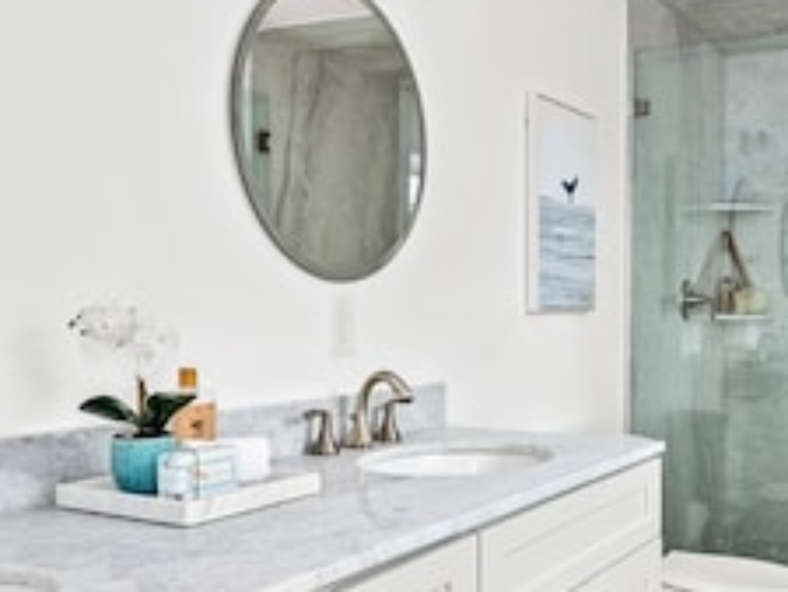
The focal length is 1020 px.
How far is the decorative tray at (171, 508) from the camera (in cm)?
135.7
